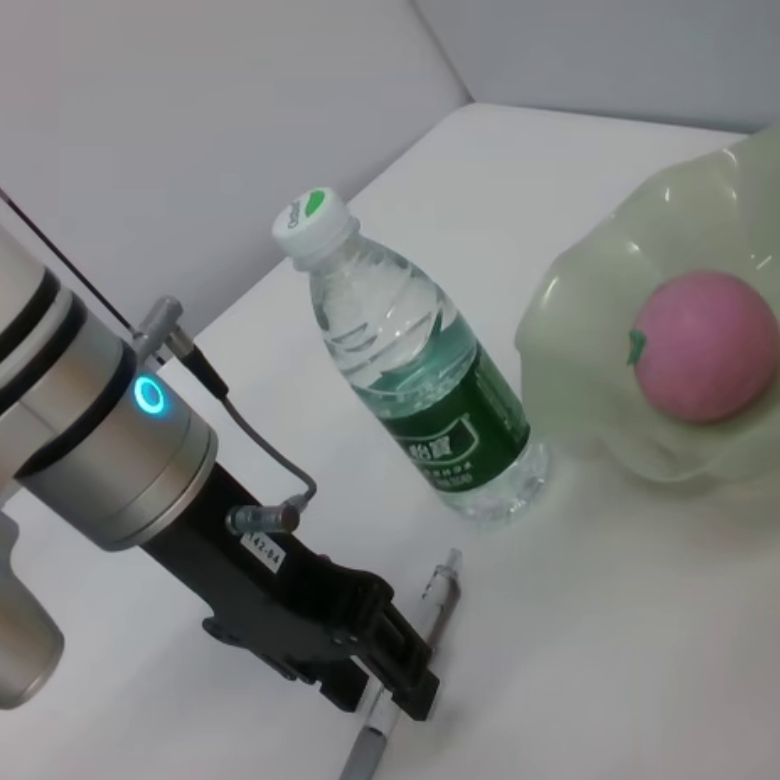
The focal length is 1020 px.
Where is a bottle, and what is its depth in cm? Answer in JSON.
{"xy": [400, 337], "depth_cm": 43.3}
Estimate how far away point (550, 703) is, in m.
0.41
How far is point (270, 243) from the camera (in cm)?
89.3
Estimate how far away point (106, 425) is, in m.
0.32
